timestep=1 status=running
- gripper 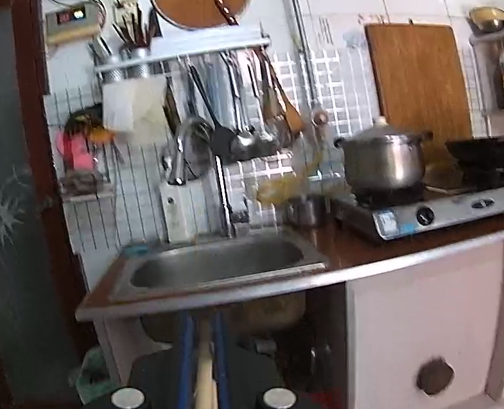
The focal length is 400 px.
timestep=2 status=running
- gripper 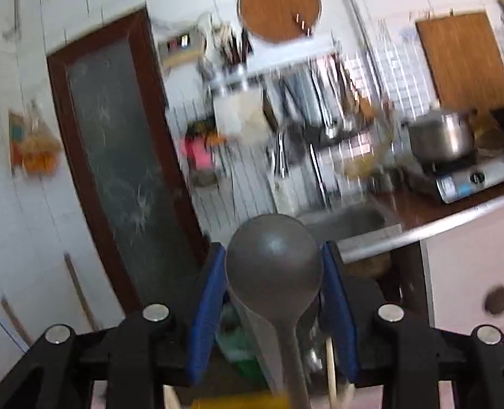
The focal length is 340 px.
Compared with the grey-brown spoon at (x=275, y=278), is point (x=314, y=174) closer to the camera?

no

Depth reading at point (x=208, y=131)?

1372 millimeters

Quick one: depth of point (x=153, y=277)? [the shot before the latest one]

1006 millimeters

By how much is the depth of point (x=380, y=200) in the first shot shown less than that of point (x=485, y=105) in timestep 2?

186 millimeters

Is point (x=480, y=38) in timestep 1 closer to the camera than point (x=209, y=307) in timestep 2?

no

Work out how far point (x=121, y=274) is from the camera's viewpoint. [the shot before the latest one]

1045 millimeters

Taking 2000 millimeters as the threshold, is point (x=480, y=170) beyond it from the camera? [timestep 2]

no

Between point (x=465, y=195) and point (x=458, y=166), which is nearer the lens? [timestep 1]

point (x=465, y=195)

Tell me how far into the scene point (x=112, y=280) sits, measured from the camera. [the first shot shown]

999 millimeters

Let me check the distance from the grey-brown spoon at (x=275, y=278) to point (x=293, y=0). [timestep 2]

1487 millimeters

